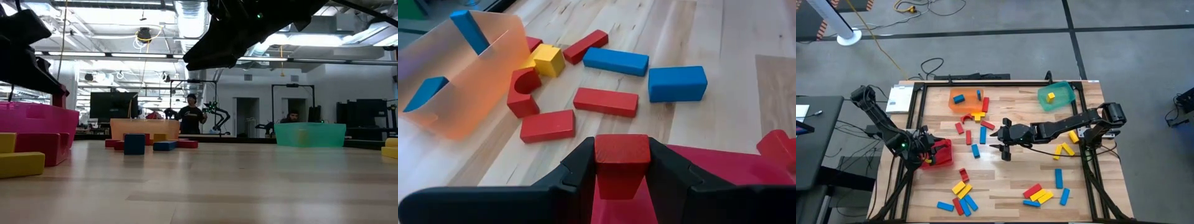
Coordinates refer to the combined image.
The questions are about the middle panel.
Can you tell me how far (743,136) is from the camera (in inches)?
8.10

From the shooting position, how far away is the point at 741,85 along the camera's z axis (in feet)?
0.804

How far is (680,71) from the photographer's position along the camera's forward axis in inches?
9.14

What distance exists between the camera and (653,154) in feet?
0.278

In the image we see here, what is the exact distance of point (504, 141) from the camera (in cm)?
23.7

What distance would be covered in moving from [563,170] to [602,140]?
2.8cm

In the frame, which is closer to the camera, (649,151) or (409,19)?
(649,151)

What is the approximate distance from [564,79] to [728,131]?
0.213 m

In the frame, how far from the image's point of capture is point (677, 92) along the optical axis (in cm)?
22.9

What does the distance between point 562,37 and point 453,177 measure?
0.877 ft

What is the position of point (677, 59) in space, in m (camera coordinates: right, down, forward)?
(0.113, -0.077, 0.287)

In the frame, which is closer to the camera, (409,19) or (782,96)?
(782,96)

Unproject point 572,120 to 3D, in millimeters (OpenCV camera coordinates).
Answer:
(-29, 7, 229)

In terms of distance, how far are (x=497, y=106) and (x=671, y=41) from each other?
0.907 ft

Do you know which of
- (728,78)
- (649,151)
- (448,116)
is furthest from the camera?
(728,78)

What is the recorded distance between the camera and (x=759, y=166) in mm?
175

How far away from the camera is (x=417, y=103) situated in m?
0.249
